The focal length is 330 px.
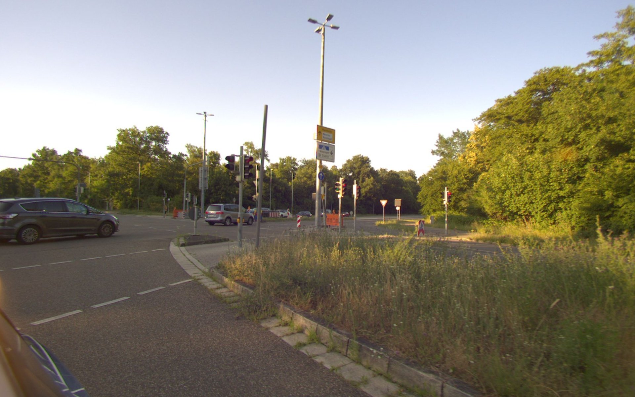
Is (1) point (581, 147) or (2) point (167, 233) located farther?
(1) point (581, 147)

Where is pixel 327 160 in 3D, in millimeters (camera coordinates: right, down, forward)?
(989, -2457, 22479)

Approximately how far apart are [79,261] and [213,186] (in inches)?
2299

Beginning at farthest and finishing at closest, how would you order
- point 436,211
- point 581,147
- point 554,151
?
point 436,211, point 554,151, point 581,147

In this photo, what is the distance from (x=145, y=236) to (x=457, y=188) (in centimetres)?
4031

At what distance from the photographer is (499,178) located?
26173mm

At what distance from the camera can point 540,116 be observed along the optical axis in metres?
34.2

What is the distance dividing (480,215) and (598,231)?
14735mm

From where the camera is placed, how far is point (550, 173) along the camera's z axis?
76.5 feet

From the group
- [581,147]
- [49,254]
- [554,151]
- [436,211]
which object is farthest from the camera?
[436,211]

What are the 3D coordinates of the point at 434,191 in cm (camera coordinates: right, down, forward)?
(1610, -83, 4376)

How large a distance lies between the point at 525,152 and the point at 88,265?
29923mm

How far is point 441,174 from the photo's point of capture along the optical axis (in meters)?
44.5

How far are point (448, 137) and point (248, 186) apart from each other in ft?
143

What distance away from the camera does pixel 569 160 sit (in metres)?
22.7

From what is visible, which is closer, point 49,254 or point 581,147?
point 49,254

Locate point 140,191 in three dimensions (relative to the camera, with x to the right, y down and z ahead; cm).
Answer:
(-3616, -121, 6923)

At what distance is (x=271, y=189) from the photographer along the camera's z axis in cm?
7702

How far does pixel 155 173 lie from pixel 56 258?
7547cm

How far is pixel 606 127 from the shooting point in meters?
21.0

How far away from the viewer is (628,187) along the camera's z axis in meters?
18.8

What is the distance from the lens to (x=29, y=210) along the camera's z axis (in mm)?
11982

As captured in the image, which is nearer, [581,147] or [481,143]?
[581,147]
